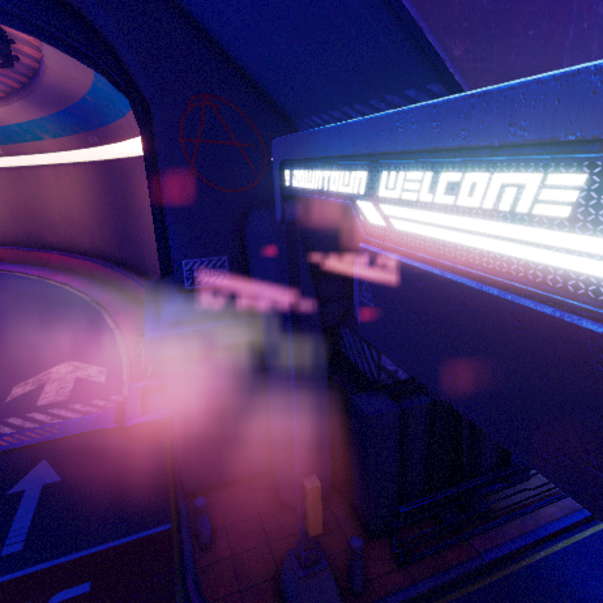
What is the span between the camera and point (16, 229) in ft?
113

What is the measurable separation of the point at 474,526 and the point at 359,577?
8.98 ft

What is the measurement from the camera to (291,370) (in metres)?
5.84

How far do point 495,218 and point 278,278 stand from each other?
20.9 ft

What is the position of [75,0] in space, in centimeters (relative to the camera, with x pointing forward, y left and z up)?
(786, 437, 584)

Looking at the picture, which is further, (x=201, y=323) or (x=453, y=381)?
(x=201, y=323)

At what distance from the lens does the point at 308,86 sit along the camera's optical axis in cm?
629

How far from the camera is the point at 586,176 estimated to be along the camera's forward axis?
4.85ft

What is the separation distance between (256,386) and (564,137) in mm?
8428

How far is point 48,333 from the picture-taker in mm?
19867

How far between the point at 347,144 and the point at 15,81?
25.1m

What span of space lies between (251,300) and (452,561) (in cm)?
610

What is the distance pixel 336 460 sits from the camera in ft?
31.3

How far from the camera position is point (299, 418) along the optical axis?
19.9ft

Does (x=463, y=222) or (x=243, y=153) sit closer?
(x=463, y=222)

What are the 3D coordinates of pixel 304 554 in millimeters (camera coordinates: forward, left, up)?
(6788, -61, -3930)

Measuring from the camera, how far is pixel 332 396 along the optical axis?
9.13 meters

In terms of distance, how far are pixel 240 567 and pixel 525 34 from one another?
9000 mm

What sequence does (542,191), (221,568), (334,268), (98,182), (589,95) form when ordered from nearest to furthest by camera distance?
1. (589,95)
2. (542,191)
3. (221,568)
4. (334,268)
5. (98,182)

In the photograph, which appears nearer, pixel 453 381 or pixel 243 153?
pixel 453 381

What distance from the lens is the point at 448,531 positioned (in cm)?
785

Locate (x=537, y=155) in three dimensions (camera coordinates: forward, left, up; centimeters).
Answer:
(164, -96, 59)

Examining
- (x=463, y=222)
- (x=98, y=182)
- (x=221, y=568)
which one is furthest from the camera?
(x=98, y=182)
